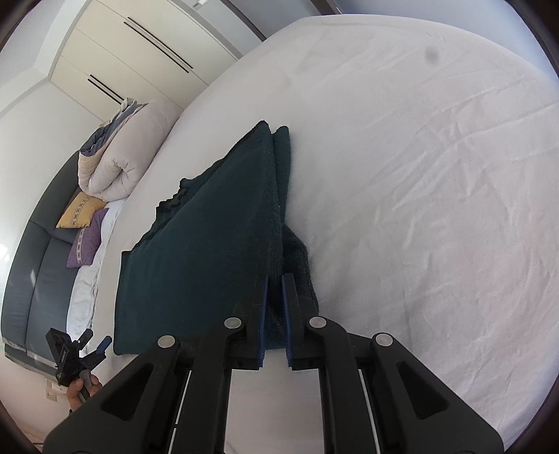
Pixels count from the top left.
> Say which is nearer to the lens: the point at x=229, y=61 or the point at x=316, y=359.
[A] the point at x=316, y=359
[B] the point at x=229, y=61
A
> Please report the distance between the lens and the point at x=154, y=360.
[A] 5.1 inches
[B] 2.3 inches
B
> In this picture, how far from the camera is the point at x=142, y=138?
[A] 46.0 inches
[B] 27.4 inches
A
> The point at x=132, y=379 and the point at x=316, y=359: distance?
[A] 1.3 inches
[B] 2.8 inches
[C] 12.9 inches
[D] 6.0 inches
B
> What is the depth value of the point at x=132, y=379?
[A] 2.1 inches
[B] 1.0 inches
A
